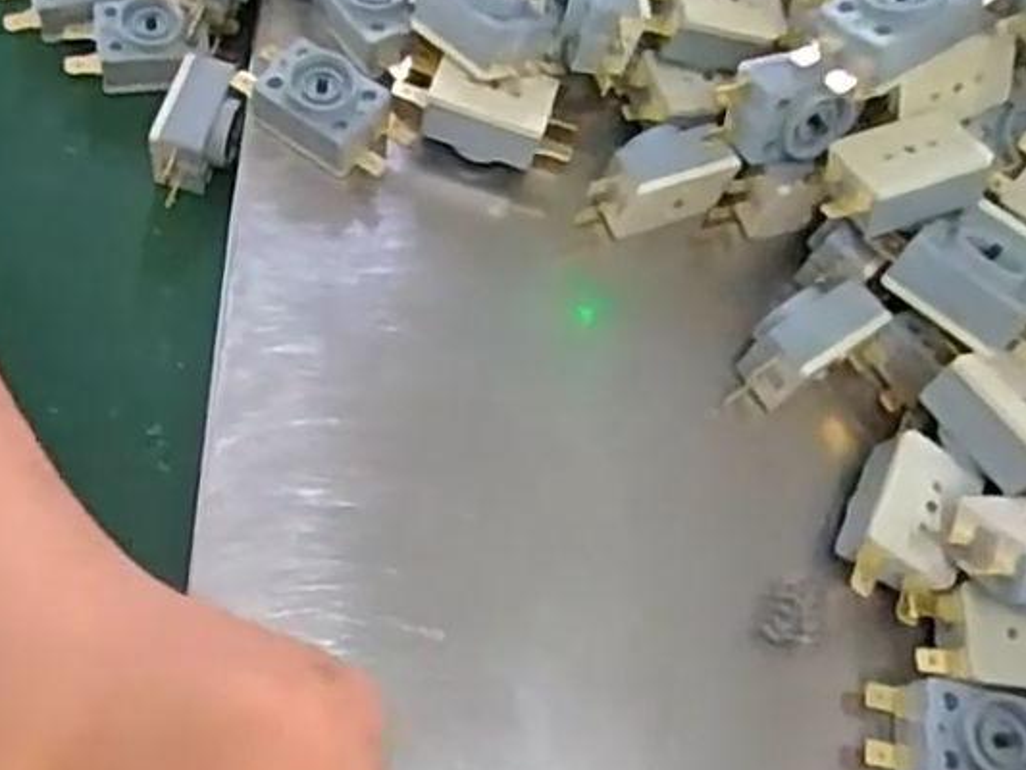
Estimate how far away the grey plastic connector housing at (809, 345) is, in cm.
33.2
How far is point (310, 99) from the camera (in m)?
0.345
